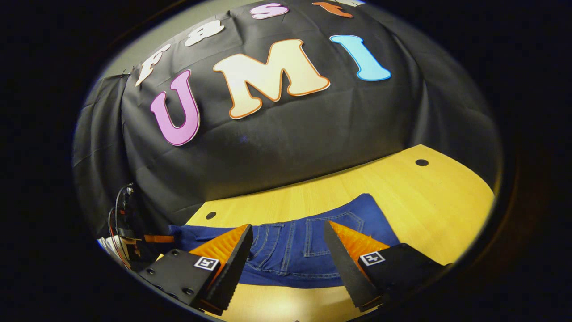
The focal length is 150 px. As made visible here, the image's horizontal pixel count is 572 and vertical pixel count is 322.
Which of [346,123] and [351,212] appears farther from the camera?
[346,123]

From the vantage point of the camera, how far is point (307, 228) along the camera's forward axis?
29.3 cm

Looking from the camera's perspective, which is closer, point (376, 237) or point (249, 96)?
point (376, 237)

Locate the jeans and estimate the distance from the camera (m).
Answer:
(290, 250), 0.237 m

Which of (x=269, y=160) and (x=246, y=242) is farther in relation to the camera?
(x=269, y=160)

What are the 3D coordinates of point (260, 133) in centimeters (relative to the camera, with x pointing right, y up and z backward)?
(-9.2, 12.1, -47.7)

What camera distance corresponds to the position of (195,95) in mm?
403

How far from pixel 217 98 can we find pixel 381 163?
2.233 ft

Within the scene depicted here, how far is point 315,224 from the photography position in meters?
0.296

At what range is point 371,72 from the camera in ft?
1.189

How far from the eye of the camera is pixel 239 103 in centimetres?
42.9

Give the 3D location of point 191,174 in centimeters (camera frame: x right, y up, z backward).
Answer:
(-43.7, -5.1, -54.5)

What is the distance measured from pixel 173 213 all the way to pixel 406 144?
136.3 cm

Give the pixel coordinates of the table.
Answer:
[429,201]

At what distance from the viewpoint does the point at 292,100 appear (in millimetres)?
431

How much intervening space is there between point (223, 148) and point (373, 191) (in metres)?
0.539

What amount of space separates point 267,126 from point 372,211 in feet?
1.378

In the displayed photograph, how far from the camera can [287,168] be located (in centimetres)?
53.7

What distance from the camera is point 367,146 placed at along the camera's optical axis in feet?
1.605
